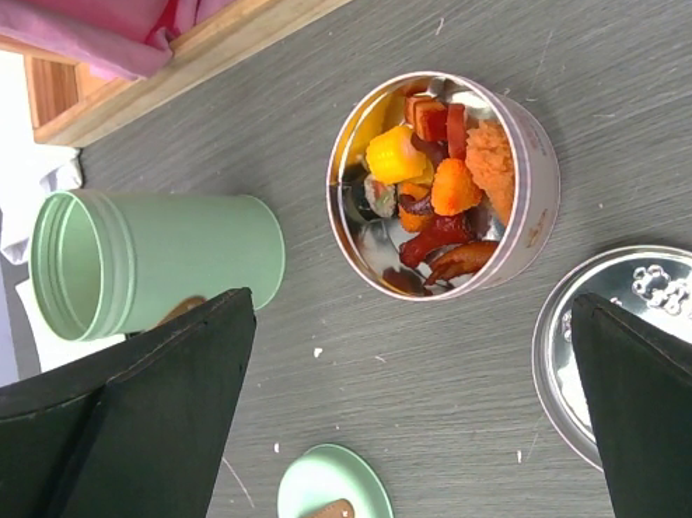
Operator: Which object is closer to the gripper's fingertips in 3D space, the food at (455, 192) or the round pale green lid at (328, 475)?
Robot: The food.
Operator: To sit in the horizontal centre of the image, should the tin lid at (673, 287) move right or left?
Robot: Left.
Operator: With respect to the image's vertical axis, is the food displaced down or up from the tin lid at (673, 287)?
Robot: Up.
